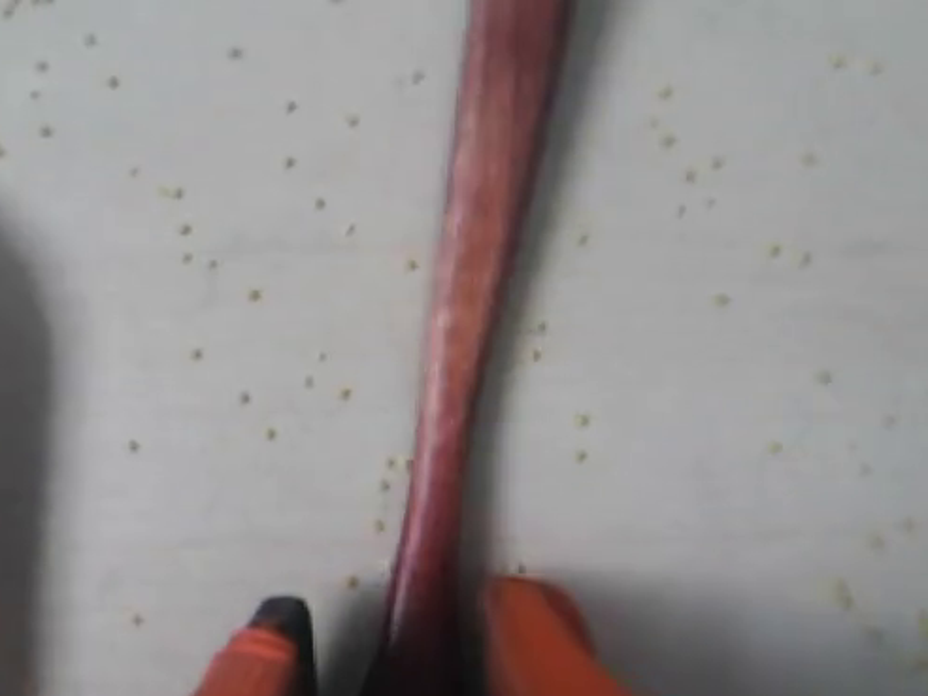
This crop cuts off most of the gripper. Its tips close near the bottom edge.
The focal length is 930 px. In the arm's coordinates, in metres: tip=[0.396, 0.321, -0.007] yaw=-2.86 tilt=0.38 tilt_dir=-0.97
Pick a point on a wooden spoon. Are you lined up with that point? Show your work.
Wooden spoon: pixel (476, 283)
Going straight down, the gripper lands at: (400, 674)
Offset right in the image ≈ 0.009 m
Offset up in the image ≈ 0.050 m
Image right, in the arm's axes = (cos(yaw), sin(yaw)) = (cos(-2.86), sin(-2.86)) = (-0.961, -0.278)
Image up, in the arm's axes = (-sin(yaw), cos(yaw)) = (0.278, -0.961)
Move = offset right * image right + offset up * image up = 0.009 * (-0.961, -0.278) + 0.050 * (0.278, -0.961) = (0.005, -0.051) m
Target = tip + move = (0.396, 0.321) + (0.005, -0.051) = (0.401, 0.270) m
Length of the move = sqrt(0.005^2 + (-0.051)^2) = 0.051 m
Lined up (within 0.02 m)? 0.051 >= 0.02, so no
